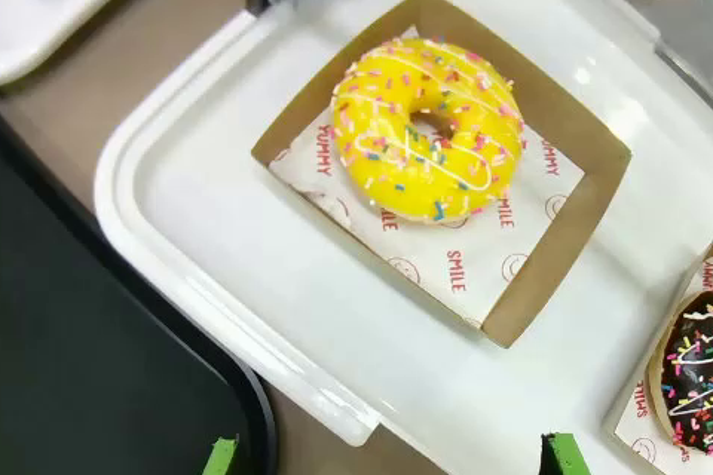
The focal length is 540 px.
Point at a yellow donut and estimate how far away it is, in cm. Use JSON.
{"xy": [427, 178], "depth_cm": 23.1}
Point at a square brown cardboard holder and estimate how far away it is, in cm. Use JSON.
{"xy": [553, 112], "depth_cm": 27.1}
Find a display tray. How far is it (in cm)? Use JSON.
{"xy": [288, 293], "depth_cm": 24.2}
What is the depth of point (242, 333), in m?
0.22
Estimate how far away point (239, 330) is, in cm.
21.9
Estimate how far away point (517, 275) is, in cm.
26.5
